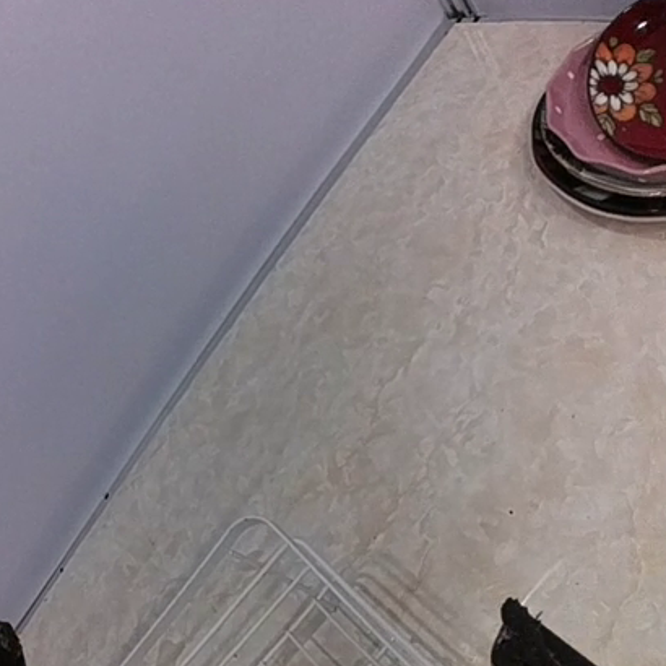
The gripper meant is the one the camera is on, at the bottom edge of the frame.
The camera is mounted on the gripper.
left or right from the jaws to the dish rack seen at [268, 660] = right
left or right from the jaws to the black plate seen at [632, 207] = right
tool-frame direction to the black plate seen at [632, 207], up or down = up
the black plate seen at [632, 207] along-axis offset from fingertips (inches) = 10.9
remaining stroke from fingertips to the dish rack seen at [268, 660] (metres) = 0.189
